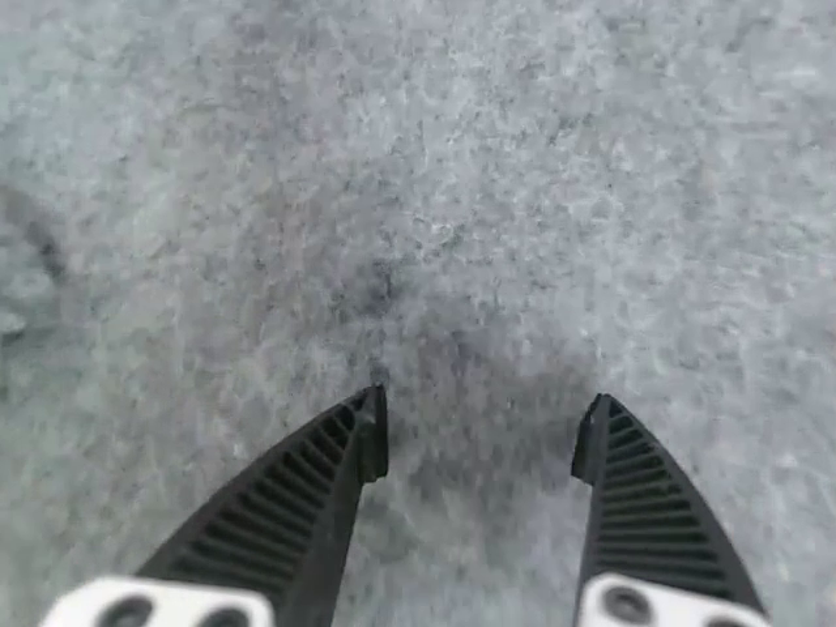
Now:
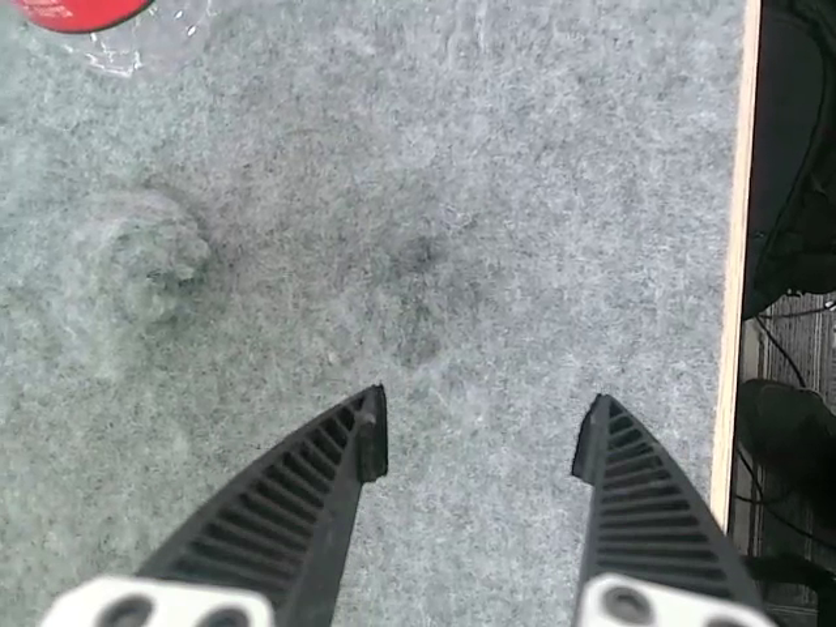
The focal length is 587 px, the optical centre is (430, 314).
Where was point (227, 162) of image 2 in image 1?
[95, 154]
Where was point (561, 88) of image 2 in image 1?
[582, 37]
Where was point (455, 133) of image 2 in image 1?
[427, 107]
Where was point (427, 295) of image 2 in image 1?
[387, 350]
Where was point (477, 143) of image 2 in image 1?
[460, 119]
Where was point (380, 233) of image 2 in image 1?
[317, 255]
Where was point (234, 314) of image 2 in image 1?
[96, 380]
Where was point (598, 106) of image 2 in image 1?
[640, 62]
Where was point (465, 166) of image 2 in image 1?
[443, 154]
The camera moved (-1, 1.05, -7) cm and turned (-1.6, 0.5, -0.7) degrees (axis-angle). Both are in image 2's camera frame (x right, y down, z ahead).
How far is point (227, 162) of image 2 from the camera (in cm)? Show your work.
In image 1: (95, 154)
Lens distortion: small
Without the rotation = (95, 154) rotated by (1.6, -0.5, 0.7) degrees = (88, 131)
Shift in x = 88 - 227 = -139 px
Pixels from centre = 88 - 430 = -342 px
Depth = (focal length * move right - pixels from centre * move ahead) / shift = (587 * (-1) - (-342) * (-7)) / (-139) = (-587 - 2394) / (-139) = -2981 / (-139) = 21.4 cm
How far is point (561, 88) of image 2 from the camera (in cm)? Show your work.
In image 1: (582, 37)
Lens distortion: small
Without the rotation = (582, 37) rotated by (1.6, -0.5, 0.7) degrees = (582, 19)
Shift in y = 19 - 88 = -69 px
Pixels from centre = 19 - 314 = -295 px
Depth = (focal length * move down - pixels from centre * move ahead) / shift = (587 * 1.05 - (-295) * (-7)) / (-69) = (616.35 - 2065) / (-69) = -1448.65 / (-69) = 21.0 cm
